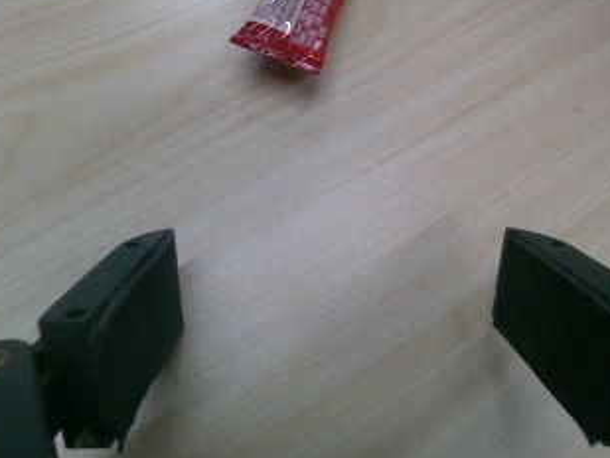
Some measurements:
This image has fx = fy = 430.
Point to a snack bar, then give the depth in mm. (291, 30), 124mm
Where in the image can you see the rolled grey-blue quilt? I'd need a view that shows the rolled grey-blue quilt, and this one doesn't.
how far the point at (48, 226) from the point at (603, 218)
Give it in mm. Approx. 155mm
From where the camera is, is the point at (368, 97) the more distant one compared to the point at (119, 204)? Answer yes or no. Yes
